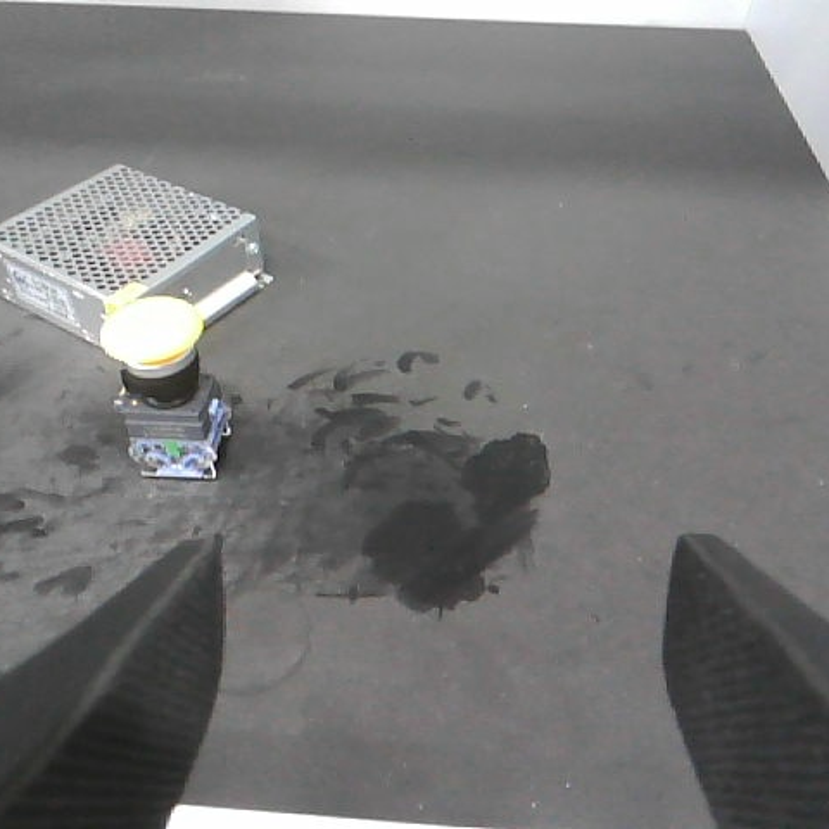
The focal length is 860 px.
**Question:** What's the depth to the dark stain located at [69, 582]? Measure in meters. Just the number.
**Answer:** 0.339

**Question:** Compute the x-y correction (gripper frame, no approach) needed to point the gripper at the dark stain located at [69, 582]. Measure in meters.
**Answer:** left 0.145; down 0.123

